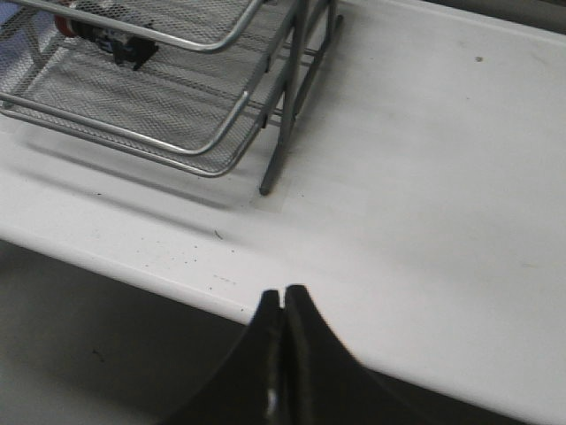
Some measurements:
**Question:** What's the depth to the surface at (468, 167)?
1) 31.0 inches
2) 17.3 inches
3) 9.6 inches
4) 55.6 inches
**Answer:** 2) 17.3 inches

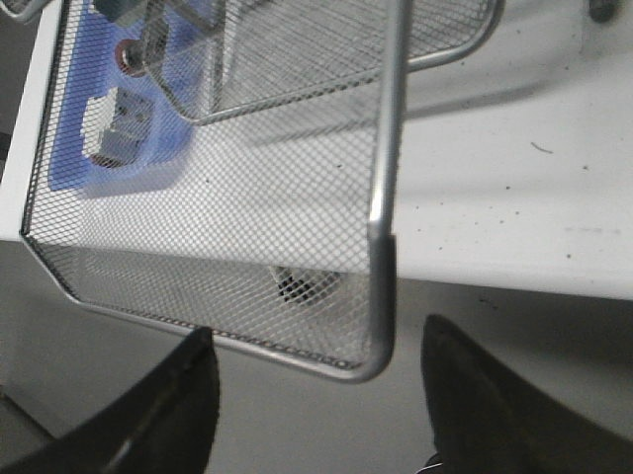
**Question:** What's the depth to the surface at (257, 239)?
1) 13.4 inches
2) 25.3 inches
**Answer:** 1) 13.4 inches

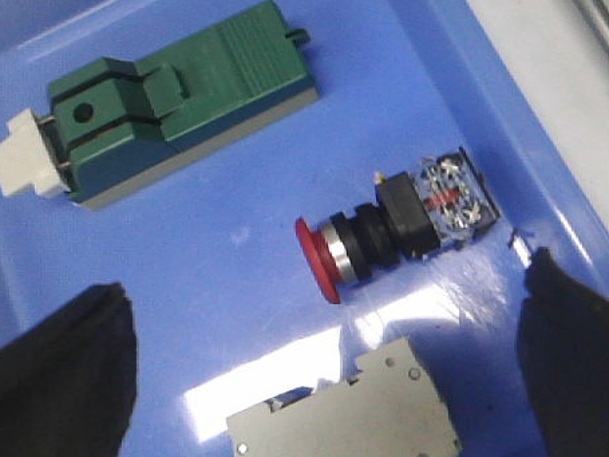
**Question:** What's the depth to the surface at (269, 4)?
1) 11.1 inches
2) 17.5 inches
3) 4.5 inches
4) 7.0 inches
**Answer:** 1) 11.1 inches

